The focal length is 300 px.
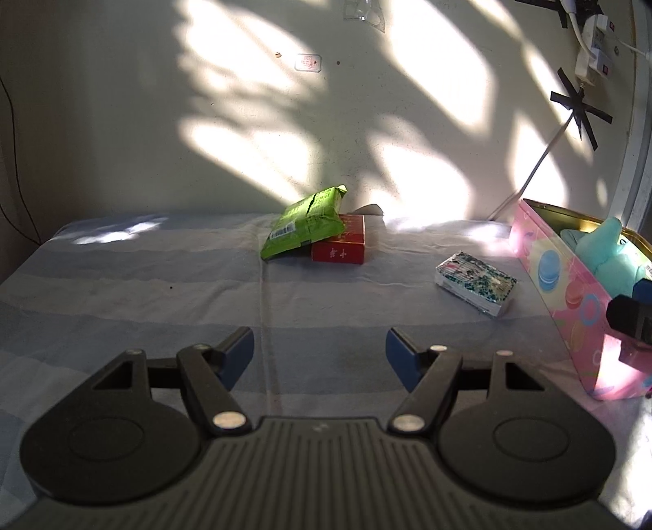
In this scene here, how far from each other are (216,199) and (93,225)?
207 millimetres

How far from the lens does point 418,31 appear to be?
0.30m

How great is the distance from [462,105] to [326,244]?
0.29 m

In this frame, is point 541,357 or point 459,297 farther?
point 459,297

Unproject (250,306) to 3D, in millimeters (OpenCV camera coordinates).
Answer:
(-57, 37, 250)

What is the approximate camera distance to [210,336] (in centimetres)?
21.7

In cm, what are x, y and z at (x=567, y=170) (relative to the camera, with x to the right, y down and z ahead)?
(48.3, -18.0, 42.0)

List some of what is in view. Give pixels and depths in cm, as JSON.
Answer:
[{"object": "green packet", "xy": [303, 226], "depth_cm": 30.5}, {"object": "pink tin", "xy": [571, 294], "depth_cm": 21.4}, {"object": "striped blue cloth", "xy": [142, 294], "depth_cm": 25.2}, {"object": "red box", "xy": [340, 244], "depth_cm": 30.8}, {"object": "patterned pack", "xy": [474, 283], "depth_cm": 25.4}]

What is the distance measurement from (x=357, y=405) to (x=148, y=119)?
420 mm

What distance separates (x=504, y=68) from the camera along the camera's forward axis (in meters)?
0.33

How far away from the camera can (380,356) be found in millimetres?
210

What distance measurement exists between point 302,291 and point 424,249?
17.1 centimetres

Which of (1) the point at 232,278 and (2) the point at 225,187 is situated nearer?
(1) the point at 232,278

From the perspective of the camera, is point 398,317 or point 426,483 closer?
point 426,483

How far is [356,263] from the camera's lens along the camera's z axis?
0.32 metres

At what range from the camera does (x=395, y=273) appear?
0.993 feet

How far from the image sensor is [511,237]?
0.38 meters

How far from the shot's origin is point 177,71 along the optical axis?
30.8 cm
